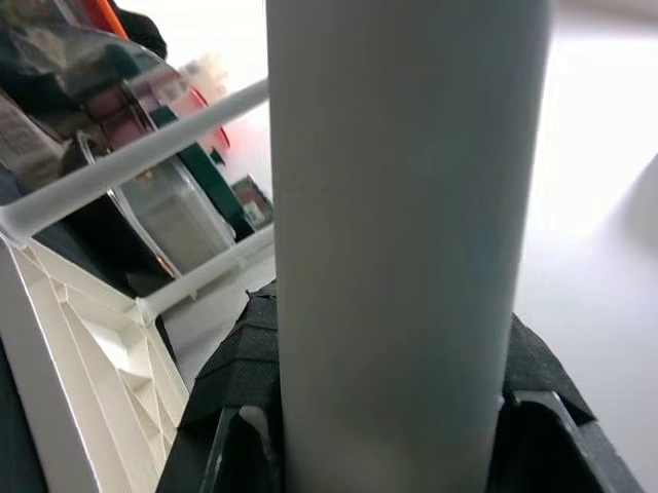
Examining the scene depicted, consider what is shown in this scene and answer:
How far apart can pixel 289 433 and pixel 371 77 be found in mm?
53

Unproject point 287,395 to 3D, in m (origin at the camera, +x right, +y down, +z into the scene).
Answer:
(-0.007, 0.023, 0.062)

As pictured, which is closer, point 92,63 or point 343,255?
point 343,255

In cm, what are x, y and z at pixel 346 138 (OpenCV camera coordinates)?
(0.1, -1.4, 5.6)

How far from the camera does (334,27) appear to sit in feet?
0.175

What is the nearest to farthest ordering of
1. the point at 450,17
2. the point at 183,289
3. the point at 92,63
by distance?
the point at 450,17, the point at 183,289, the point at 92,63

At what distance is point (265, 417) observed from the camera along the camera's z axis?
60 millimetres

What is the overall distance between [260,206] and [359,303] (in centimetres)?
102.0

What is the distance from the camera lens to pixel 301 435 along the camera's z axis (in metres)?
0.062

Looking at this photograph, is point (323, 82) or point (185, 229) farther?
point (185, 229)

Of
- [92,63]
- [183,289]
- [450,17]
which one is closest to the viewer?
[450,17]

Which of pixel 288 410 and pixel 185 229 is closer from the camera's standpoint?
pixel 288 410

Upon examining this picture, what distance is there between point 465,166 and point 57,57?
1072mm

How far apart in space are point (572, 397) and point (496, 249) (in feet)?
0.090

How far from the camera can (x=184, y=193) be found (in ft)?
2.585

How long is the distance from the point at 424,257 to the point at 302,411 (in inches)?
1.13

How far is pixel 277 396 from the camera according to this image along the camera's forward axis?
63 millimetres

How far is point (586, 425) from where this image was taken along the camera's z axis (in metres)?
0.062

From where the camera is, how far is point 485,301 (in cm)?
6.2

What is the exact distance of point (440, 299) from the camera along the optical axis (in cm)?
6.0

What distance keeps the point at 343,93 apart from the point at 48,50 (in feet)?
3.454

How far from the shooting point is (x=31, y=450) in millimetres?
326

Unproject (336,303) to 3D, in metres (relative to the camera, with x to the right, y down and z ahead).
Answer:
(0.000, 0.009, 0.061)
